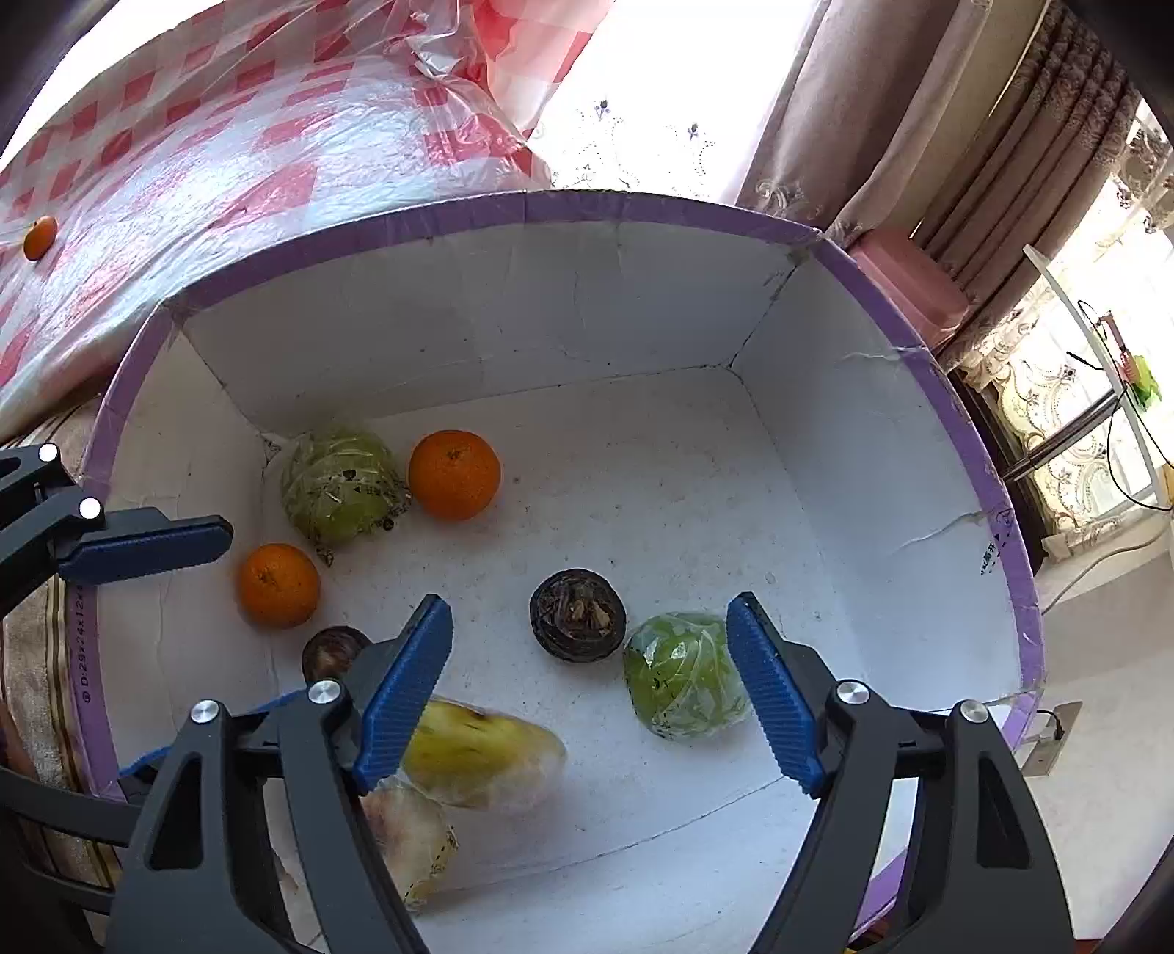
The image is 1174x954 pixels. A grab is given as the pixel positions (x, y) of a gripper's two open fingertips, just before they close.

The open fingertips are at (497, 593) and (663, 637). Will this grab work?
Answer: No

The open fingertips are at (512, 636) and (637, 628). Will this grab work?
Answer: No

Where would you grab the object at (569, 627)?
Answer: [[567, 688], [581, 550]]

